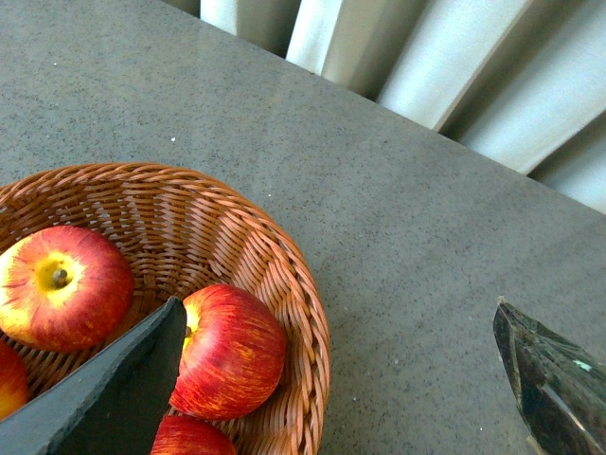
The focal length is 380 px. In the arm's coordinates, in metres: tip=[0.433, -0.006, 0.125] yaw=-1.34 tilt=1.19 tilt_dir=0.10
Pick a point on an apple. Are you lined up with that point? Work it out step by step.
Apple: at (66, 279)
Where the gripper would land, going straight down: (239, 407)
Gap right in the image: about -0.100 m
Gap up in the image: about 0.055 m
Image right, in the arm's axes = (cos(yaw), sin(yaw)) = (cos(-1.34), sin(-1.34)) = (0.229, -0.973)
Image up, in the arm's axes = (-sin(yaw), cos(yaw)) = (0.973, 0.229)
Move = gap right * image right + gap up * image up = -0.100 * (0.229, -0.973) + 0.055 * (0.973, 0.229) = (0.031, 0.110) m
New position = tip + move = (0.433, -0.006) + (0.031, 0.110) = (0.464, 0.104) m
Length of the move = sqrt(0.031^2 + 0.110^2) = 0.114 m
Lined up (within 0.02 m)? 0.114 >= 0.02, so no
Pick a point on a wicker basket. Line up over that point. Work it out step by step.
Wicker basket: at (187, 234)
Where the gripper would land, going straight down: (239, 407)
Gap right in the image: about -0.045 m
Gap up in the image: about 0.120 m
Image right, in the arm's axes = (cos(yaw), sin(yaw)) = (cos(-1.34), sin(-1.34)) = (0.229, -0.973)
Image up, in the arm's axes = (-sin(yaw), cos(yaw)) = (0.973, 0.229)
Move = gap right * image right + gap up * image up = -0.045 * (0.229, -0.973) + 0.120 * (0.973, 0.229) = (0.106, 0.071) m
New position = tip + move = (0.433, -0.006) + (0.106, 0.071) = (0.539, 0.065) m
Length of the move = sqrt(0.106^2 + 0.071^2) = 0.128 m
Lined up to begin with (within 0.02 m)? 0.128 >= 0.02, so no
